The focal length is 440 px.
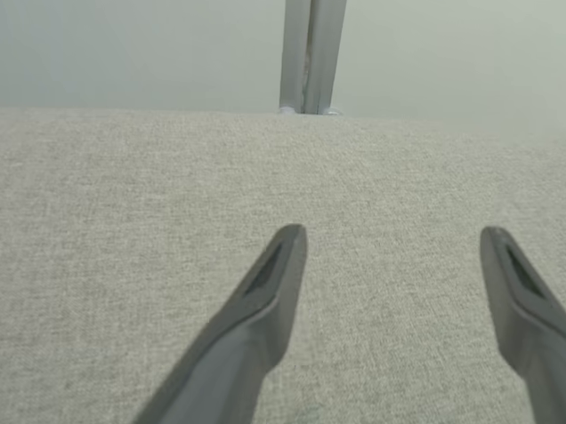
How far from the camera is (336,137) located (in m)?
0.309

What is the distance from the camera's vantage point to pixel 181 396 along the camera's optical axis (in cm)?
6.7

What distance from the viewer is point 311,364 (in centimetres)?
15.8

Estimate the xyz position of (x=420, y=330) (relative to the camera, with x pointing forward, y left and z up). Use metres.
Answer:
(0.169, -0.056, -0.048)

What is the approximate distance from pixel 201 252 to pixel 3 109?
199mm

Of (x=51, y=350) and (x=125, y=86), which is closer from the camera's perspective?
(x=51, y=350)

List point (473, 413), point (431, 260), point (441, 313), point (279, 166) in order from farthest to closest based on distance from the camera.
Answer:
point (279, 166) > point (431, 260) > point (441, 313) > point (473, 413)

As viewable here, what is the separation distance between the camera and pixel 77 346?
16.3cm

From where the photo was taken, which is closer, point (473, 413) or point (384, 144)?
point (473, 413)

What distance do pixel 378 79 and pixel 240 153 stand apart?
425 mm

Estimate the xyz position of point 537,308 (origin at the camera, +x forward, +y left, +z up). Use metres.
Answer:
(0.071, -0.046, -0.018)

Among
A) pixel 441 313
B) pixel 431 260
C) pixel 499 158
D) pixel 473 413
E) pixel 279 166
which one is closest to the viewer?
pixel 473 413

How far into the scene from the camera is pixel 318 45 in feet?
1.944

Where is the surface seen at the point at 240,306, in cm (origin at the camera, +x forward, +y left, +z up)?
(8.2, 0.7, -1.7)

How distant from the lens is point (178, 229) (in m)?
0.212

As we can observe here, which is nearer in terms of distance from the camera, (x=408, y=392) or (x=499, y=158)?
(x=408, y=392)

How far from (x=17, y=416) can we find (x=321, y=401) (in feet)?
0.300

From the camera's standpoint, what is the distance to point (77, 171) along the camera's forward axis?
9.73 inches

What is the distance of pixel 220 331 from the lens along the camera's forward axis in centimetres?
7.7

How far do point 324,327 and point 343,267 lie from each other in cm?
3.5

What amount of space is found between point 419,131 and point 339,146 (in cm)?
8.6

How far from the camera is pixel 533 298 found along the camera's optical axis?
74 millimetres

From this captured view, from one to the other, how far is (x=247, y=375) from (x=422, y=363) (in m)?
0.105
